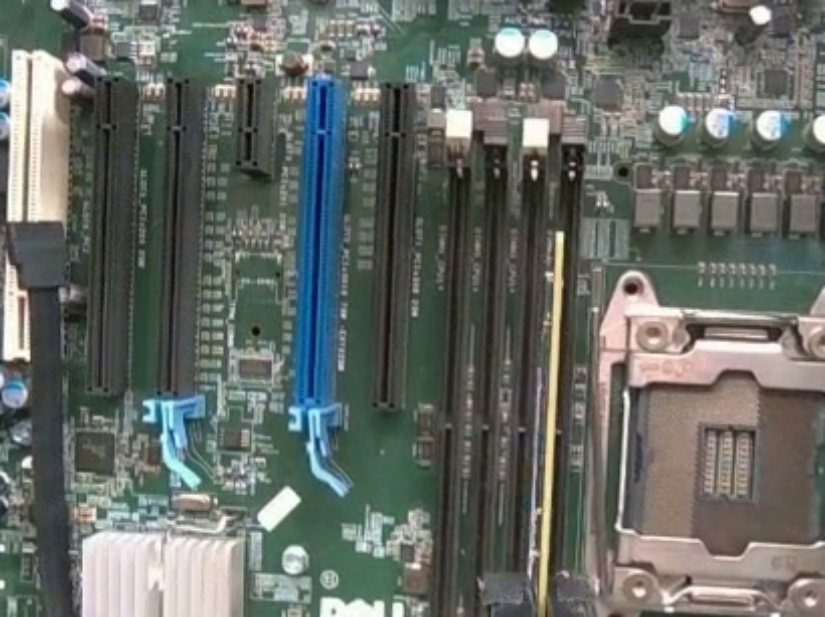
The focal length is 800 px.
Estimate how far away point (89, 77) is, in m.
0.222
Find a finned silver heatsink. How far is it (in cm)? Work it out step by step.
Location: (159, 591)
Edge pixels: (84, 607), (243, 611)
Size in pixels = √((243 − 84)² + (611 − 607)²) = 159 px
Actual size ≈ 4.6 cm
Depth = focal length × actual size / size in pixels = 800 × 4.6 / 159 = 23.1 cm
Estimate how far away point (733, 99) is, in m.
0.220
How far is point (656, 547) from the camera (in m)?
0.219
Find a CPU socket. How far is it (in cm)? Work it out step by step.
Location: (733, 415)
Edge pixels: (722, 613), (738, 312)
Size in pixels = √((738 − 722)² + (613 − 312)²) = 301 px
Actual size ≈ 8.3 cm
Depth = focal length × actual size / size in pixels = 800 × 8.3 / 301 = 22.1 cm
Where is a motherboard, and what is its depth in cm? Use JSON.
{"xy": [485, 254], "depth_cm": 22.2}
